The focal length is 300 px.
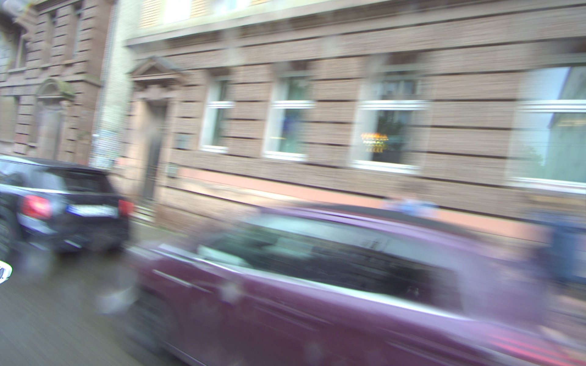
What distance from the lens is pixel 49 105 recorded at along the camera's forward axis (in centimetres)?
1156

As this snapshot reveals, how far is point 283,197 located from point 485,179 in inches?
134

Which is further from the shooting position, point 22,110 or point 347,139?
point 22,110

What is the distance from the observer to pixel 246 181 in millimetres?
6577

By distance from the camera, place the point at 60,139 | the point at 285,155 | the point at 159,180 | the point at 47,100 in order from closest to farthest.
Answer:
the point at 285,155
the point at 159,180
the point at 60,139
the point at 47,100

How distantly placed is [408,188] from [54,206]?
16.6 ft

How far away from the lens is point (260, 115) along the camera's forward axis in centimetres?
647

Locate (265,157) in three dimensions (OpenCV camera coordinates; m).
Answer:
(-0.66, -0.72, 6.74)

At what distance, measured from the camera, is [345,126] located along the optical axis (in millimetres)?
5467

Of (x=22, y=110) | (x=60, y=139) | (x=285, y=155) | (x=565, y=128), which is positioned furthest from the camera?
(x=22, y=110)

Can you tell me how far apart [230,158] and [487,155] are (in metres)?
4.90

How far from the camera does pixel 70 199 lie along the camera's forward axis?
4.27m

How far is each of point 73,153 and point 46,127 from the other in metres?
2.32

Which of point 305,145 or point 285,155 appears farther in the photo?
point 285,155

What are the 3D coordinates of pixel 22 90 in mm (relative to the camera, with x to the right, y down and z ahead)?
(-12065, -4311, 13346)

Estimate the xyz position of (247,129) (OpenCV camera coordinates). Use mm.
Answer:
(-1025, -1306, 6615)

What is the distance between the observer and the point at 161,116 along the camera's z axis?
9383 mm

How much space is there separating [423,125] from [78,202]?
17.5 feet

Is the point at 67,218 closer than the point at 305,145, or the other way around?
the point at 67,218

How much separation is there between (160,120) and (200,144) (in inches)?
98.1

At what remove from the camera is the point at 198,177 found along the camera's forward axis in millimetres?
7330

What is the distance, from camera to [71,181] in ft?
17.5

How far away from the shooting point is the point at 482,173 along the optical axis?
4.37 m
